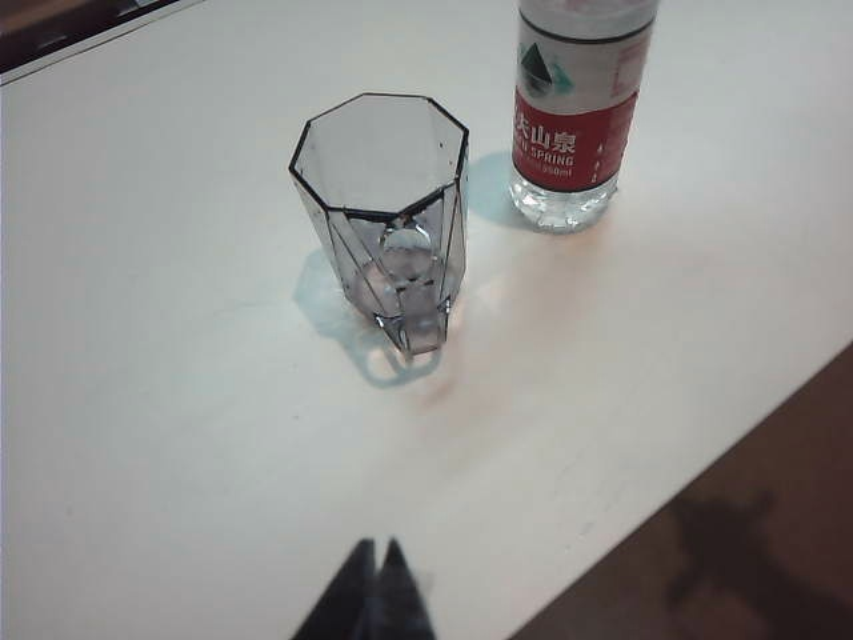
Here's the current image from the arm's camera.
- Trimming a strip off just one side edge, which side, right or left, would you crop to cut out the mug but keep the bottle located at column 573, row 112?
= left
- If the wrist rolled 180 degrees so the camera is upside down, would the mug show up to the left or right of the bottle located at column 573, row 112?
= right
